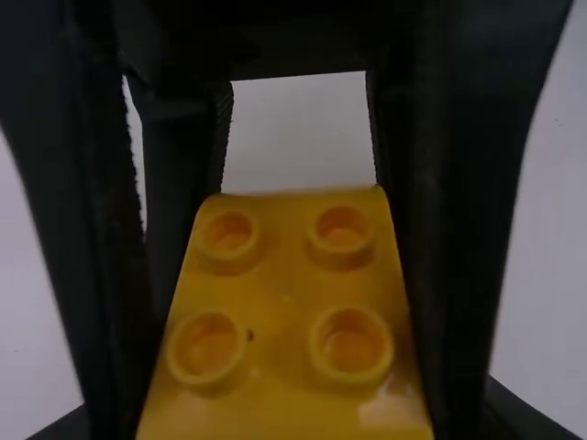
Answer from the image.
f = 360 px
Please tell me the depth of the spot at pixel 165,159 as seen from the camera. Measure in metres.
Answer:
0.076
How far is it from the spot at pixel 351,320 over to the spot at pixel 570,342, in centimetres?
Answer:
9.6
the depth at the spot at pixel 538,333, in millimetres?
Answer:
107
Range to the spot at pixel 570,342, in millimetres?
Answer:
105
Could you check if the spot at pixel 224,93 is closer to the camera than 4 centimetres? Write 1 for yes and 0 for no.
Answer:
0
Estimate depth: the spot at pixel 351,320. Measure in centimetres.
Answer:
4.8
